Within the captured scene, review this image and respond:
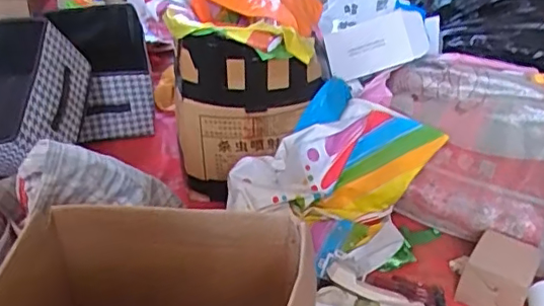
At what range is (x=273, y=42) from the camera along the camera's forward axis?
106.3cm

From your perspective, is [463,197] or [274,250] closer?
[274,250]

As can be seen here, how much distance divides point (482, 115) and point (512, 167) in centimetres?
15.1

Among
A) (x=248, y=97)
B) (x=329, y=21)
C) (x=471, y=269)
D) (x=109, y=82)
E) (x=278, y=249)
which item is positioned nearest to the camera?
(x=278, y=249)

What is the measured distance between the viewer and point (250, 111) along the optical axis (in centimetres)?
116.5

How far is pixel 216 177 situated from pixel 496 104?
1.996 ft

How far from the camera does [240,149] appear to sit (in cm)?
122.7

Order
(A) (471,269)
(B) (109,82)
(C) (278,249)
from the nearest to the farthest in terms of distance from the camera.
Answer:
1. (C) (278,249)
2. (A) (471,269)
3. (B) (109,82)

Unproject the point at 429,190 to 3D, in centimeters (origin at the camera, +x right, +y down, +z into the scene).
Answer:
(31.4, 7.6, 115.9)

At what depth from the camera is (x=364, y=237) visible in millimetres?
1108

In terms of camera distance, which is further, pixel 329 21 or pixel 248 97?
pixel 329 21

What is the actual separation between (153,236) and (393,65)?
770mm

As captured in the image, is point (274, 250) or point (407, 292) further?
point (407, 292)

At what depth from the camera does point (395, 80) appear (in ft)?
4.342

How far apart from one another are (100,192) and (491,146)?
0.784 meters

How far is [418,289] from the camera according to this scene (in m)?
1.080

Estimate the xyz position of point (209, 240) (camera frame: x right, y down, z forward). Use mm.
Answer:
(-83, 116, 764)

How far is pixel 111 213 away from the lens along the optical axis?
0.740m

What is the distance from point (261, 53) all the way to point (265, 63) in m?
0.025

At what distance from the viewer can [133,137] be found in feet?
5.119

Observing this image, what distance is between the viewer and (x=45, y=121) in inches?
47.39

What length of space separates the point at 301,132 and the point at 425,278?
378 mm

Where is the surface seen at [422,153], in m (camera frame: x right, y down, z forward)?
(0.308, 0.001, 1.183)
